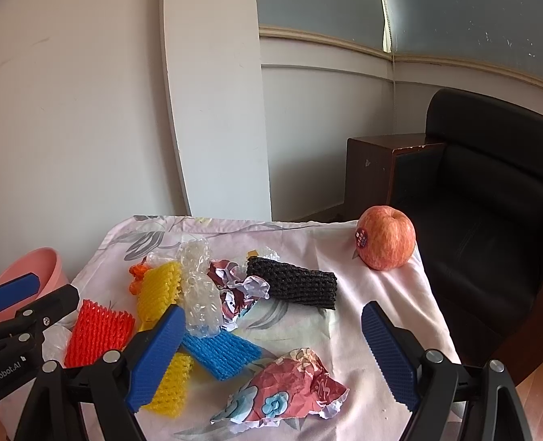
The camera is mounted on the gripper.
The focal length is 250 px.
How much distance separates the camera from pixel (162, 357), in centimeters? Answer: 8 centimeters
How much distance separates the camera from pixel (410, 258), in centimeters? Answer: 29 centimeters
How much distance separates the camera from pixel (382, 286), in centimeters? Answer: 27 centimeters
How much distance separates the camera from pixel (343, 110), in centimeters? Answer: 114 centimeters
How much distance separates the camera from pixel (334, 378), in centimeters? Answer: 18 centimeters
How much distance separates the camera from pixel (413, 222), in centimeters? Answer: 66 centimeters
